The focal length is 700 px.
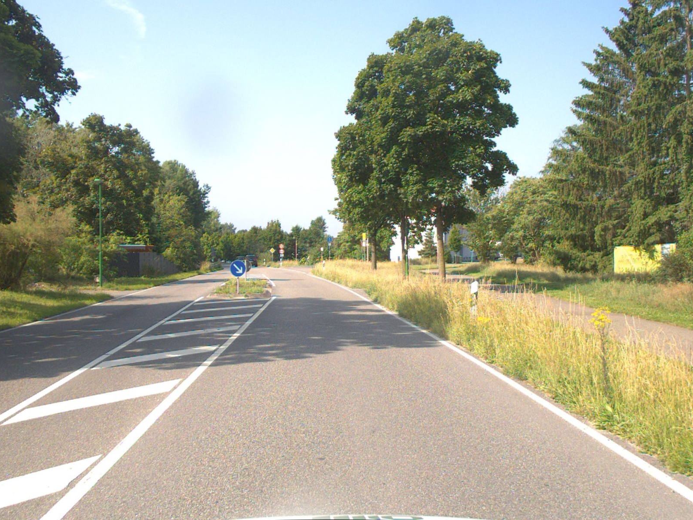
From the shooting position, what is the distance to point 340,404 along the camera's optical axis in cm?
742

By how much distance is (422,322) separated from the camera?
52.9 feet

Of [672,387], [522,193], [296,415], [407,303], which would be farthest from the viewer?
[522,193]

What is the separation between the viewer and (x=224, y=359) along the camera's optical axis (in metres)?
10.6

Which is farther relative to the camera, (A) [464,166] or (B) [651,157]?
(B) [651,157]

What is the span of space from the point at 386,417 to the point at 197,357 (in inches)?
186

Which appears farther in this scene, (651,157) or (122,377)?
(651,157)

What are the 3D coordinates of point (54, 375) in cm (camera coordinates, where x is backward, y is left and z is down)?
(-924, 389, 147)

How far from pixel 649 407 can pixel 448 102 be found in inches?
774

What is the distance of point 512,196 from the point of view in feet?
179

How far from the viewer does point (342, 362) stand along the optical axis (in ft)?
34.5

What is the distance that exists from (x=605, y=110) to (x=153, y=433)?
38.4 meters

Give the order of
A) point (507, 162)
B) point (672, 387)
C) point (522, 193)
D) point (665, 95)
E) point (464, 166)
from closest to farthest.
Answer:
1. point (672, 387)
2. point (464, 166)
3. point (507, 162)
4. point (665, 95)
5. point (522, 193)

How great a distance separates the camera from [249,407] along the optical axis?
7.29 m

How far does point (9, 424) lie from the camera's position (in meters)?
6.47

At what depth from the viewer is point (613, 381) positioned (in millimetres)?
7136

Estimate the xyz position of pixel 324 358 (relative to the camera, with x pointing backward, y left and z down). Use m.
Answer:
(-10.94, 0.34, 1.46)

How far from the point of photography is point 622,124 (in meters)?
38.0

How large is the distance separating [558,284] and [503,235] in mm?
25048

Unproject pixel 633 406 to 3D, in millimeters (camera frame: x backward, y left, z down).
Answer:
(-6566, -2668, 1296)

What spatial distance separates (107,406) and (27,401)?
1.00 m

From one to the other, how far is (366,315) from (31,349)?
9.18 m

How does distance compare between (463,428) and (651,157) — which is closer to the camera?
(463,428)
